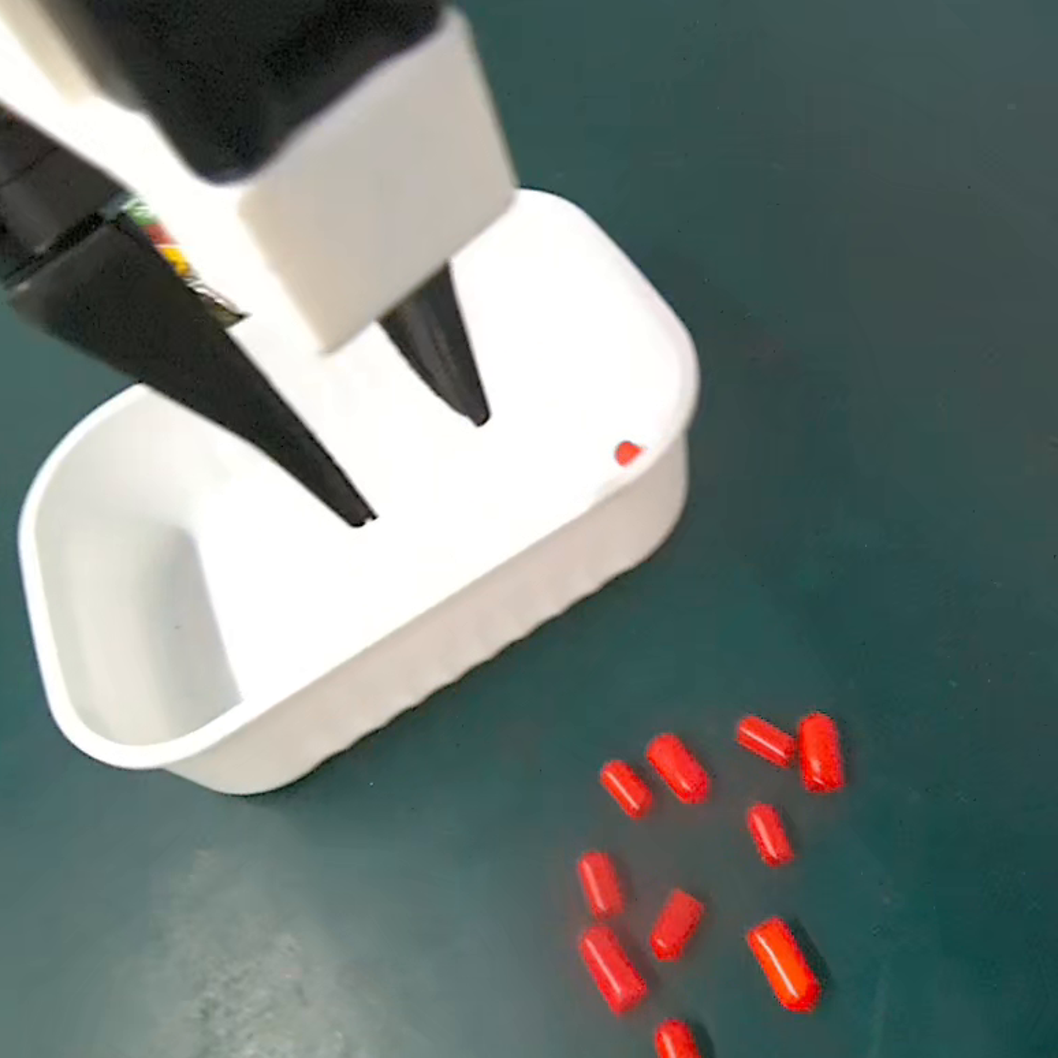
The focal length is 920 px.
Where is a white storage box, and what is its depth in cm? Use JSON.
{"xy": [237, 630], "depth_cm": 39.7}
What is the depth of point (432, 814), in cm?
34.0
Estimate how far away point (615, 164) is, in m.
0.503
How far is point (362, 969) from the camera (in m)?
0.317
